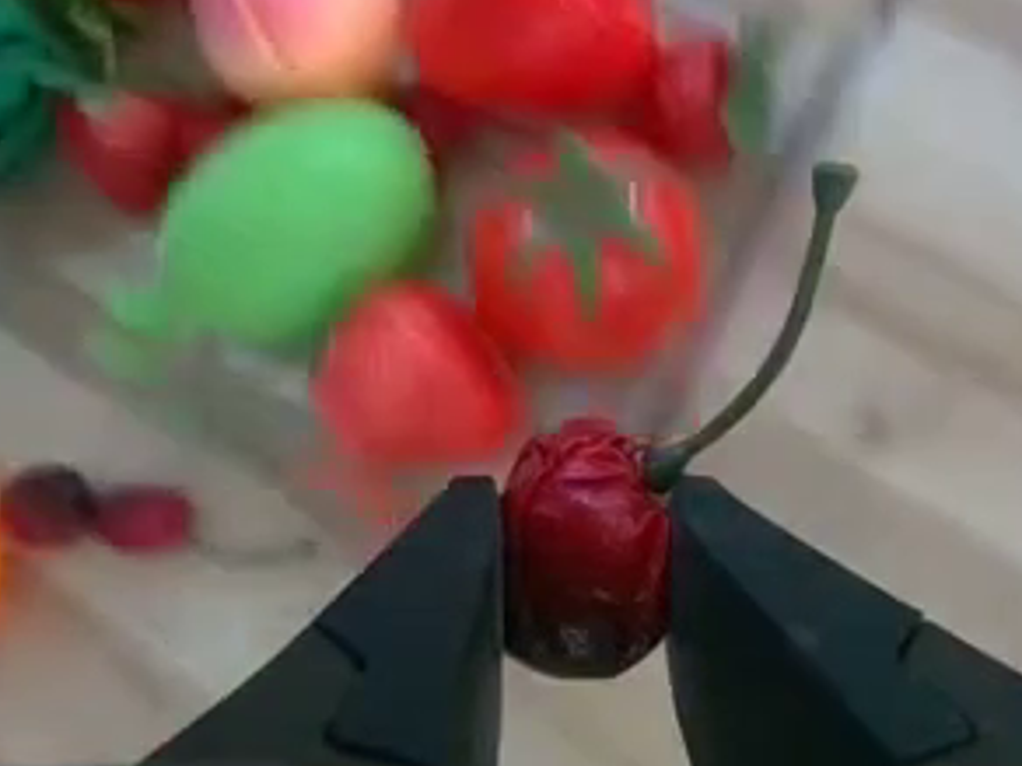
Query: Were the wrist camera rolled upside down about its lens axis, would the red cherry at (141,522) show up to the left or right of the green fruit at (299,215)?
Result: right
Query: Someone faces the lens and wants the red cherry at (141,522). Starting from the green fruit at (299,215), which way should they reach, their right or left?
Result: right
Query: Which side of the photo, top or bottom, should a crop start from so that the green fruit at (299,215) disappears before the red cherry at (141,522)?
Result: top
